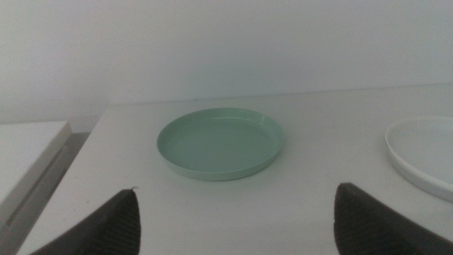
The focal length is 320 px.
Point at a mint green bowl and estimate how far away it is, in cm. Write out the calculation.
Location: (221, 142)
Edge pixels: (157, 144), (282, 144)
Size in the image = 282 − 157 = 125 px
Real size ≈ 17.9 cm
Depth = focal length × real size / size in the image = 320 × 17.9 / 125 = 45.8 cm
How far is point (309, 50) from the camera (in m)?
0.599
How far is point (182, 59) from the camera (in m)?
0.592
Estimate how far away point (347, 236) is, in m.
0.108
